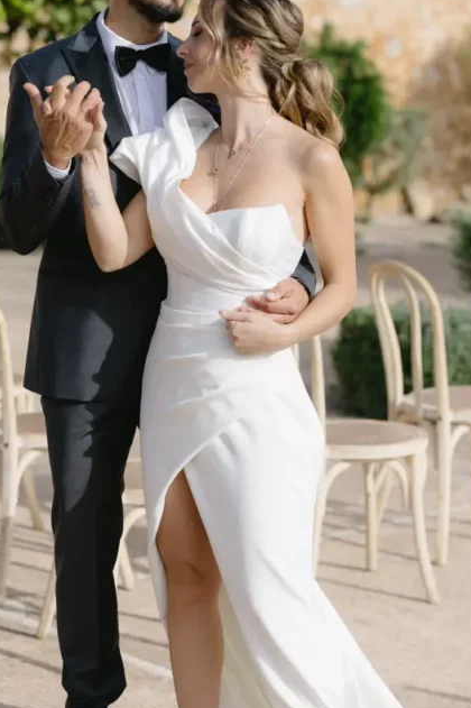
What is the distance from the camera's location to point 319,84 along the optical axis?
2995 mm

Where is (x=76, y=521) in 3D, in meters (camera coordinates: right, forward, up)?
(-0.33, 3.11, -0.35)

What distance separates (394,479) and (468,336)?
3.06ft

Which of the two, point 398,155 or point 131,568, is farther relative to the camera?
point 398,155

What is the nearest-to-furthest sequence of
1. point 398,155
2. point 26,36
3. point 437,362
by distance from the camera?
point 437,362 < point 26,36 < point 398,155

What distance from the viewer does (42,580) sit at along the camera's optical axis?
467 cm

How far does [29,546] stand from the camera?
5018 mm

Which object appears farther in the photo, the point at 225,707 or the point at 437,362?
the point at 437,362

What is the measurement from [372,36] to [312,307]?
50.5ft

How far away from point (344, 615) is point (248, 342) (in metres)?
1.68

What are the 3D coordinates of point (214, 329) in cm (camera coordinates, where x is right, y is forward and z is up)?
(-4, 292, 5)

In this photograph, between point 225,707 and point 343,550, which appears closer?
point 225,707

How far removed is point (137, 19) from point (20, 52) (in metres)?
12.2

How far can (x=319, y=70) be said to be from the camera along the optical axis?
3.01m

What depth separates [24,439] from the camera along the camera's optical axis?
4454 mm

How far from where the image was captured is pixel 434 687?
12.4 ft

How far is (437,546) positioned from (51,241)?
7.46ft

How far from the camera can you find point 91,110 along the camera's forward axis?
279 centimetres

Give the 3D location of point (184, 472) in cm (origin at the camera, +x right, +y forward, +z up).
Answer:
(-10, 296, -24)

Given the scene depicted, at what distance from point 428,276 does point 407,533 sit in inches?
297

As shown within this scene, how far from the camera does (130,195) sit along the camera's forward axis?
3081 millimetres

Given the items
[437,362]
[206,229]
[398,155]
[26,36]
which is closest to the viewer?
[206,229]

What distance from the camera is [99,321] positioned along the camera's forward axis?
309cm
